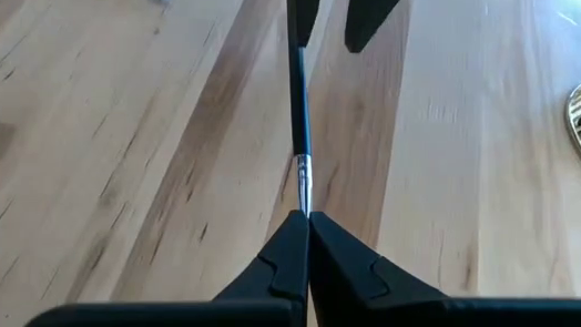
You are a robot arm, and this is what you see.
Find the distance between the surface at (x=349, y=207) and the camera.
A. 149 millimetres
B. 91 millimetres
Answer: A
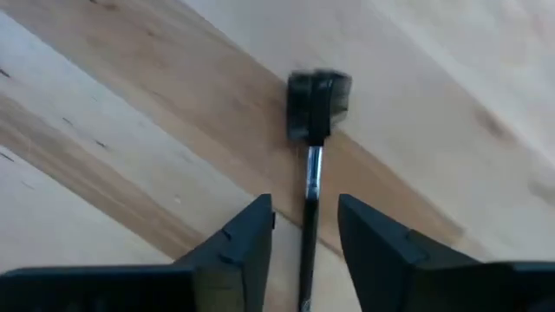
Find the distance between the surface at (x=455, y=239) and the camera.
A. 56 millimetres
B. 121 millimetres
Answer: B
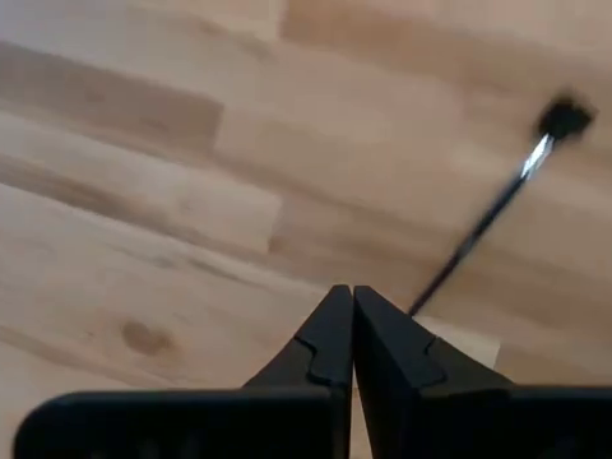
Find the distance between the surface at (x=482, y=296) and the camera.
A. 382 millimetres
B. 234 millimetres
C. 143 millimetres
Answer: B
